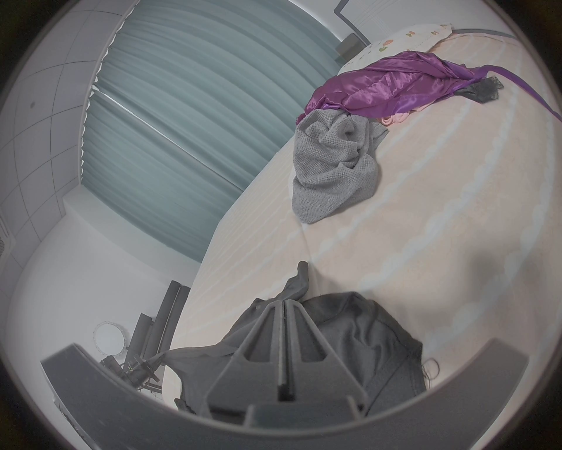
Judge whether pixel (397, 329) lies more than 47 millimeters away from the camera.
Yes

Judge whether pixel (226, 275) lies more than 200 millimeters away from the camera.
Yes

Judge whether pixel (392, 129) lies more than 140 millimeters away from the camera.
Yes

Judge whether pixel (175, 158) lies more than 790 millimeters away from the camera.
Yes

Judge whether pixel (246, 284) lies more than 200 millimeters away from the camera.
Yes

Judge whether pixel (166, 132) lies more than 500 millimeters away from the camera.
Yes

